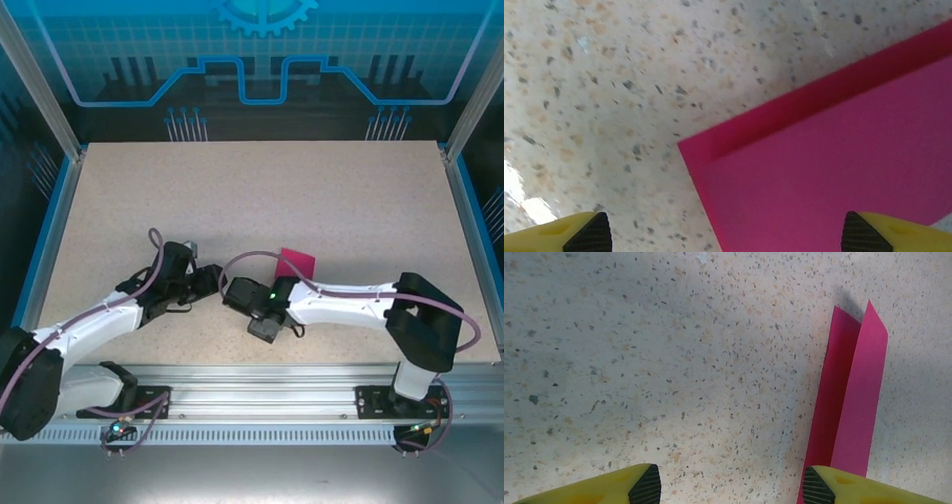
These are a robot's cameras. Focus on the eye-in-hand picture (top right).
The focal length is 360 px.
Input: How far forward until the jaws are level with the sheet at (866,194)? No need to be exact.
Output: about 2 inches
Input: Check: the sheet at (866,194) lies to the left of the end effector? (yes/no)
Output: no
